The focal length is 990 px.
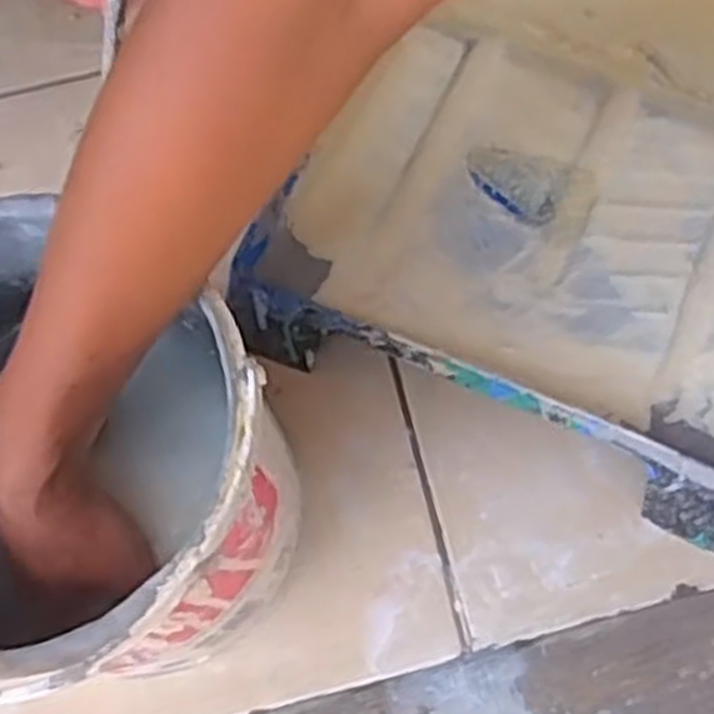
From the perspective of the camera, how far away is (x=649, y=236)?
0.54 m

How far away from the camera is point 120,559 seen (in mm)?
419

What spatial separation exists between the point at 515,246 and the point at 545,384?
3.30 inches

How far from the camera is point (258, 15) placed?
0.29 meters

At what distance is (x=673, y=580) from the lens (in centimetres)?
51.1

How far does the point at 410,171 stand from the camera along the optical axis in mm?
565

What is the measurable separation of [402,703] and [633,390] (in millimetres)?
226

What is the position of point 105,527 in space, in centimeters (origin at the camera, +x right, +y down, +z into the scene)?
(-10.4, 7.1, 41.7)

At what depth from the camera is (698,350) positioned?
51.3 centimetres

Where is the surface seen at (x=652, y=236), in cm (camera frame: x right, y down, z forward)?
(16.4, -6.6, 54.1)

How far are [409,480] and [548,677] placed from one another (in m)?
0.15

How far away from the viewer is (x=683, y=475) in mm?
466

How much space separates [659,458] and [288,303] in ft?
0.66

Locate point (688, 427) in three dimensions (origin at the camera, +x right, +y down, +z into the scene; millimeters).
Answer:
(170, 36, 496)

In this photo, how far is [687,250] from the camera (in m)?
0.54

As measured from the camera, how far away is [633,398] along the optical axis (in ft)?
1.66
